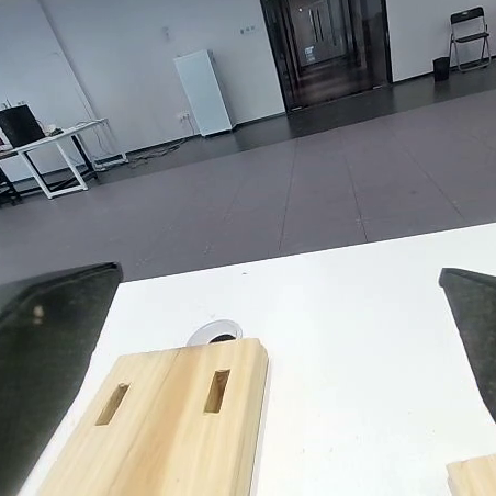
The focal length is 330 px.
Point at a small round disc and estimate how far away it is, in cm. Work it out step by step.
Location: (222, 331)
Opposite edges: (192, 335), (240, 327)
Apparent size = sqrt((240 - 192)^2 + (335 - 327)^2) = 49 px
Physical size ≈ 5.2 cm
Distance = focal length * physical size / apparent size = 330 * 5.2 / 49 = 35.0 cm
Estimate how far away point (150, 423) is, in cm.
26.2
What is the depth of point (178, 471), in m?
0.224
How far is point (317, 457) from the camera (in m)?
0.213
